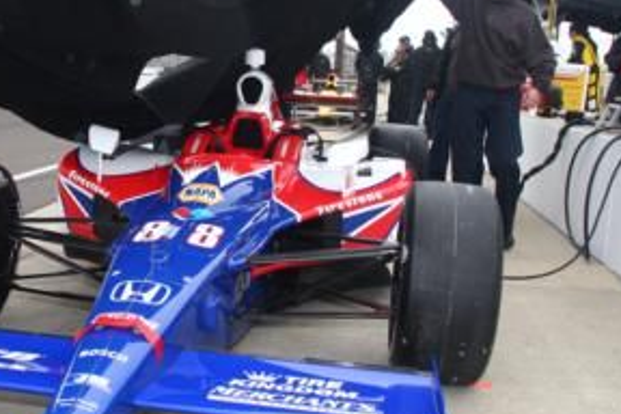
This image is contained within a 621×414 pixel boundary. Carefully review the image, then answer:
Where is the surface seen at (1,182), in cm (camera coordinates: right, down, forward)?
(-129, -10, 352)

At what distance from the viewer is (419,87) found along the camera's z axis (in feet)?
41.5

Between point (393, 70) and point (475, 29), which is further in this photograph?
point (393, 70)

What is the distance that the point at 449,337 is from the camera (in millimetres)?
3088

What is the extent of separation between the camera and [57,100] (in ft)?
12.8

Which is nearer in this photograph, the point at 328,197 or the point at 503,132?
the point at 328,197

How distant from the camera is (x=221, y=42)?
14.1 ft

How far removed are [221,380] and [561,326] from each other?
2376 mm

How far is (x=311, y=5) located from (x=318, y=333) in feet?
6.23

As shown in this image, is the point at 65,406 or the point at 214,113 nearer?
the point at 65,406

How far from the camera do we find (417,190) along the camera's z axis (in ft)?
11.1

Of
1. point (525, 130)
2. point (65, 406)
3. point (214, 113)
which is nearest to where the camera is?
point (65, 406)

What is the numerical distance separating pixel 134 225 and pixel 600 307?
8.45 ft

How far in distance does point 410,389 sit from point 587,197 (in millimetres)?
3520

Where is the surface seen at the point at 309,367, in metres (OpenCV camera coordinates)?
(-0.01, 0.43, 2.42)

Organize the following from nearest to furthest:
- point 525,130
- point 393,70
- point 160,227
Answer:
1. point 160,227
2. point 525,130
3. point 393,70

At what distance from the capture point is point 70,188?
4105 mm

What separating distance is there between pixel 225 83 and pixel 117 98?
858mm

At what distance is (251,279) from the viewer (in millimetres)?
3483

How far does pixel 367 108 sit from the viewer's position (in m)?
14.9

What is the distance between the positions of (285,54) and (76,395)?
3.27 m

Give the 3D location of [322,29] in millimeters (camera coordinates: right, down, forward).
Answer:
(62, -1034, 5136)

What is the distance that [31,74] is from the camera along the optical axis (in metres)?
3.68
